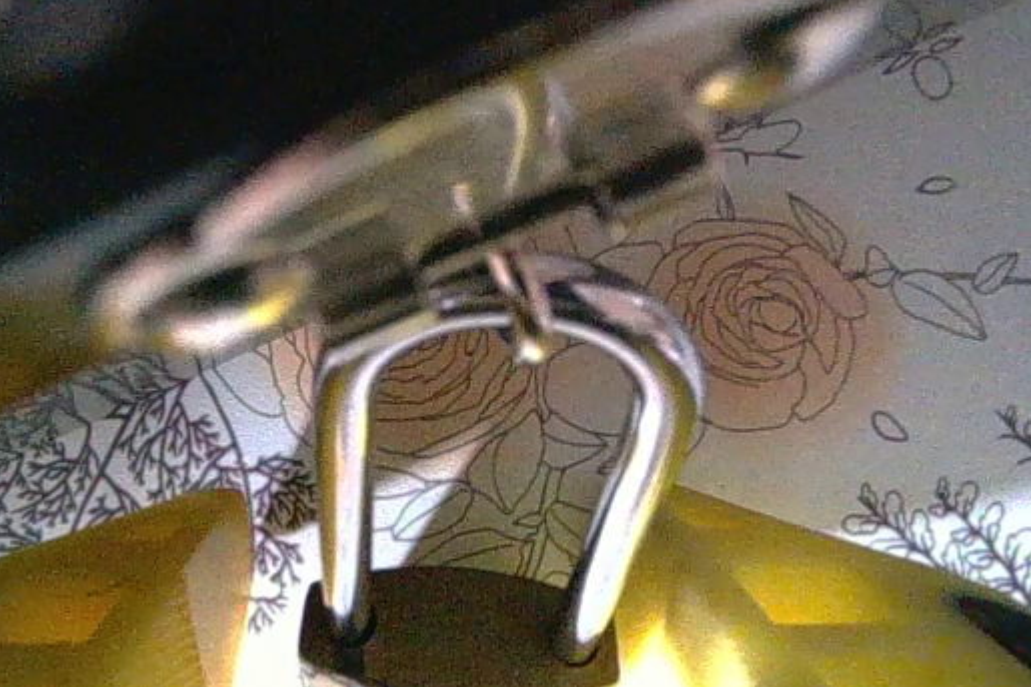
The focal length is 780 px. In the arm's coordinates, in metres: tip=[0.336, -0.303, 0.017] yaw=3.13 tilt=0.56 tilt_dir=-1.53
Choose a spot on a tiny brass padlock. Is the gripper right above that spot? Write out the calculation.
Tiny brass padlock: at (411, 641)
Where the gripper would land: (430, 517)
Offset right in the image ≈ -0.002 m
Offset up in the image ≈ -0.011 m
Image right, in the arm's axes = (cos(yaw), sin(yaw)) = (cos(3.13), sin(3.13)) = (-1.000, 0.012)
Image up, in the arm's axes = (-sin(yaw), cos(yaw)) = (-0.012, -1.000)
Move = offset right × image right + offset up × image up = -0.002 × (-1.000, 0.012) + (-0.011) × (-0.012, -1.000) = (0.002, 0.011) m
Goal = tip + move = (0.336, -0.303) + (0.002, 0.011) = (0.338, -0.292) m
Distance to move = √(0.002² + 0.011²) = 0.011 m
Lined up (within 0.02 m)? 0.011 < 0.02, so yes
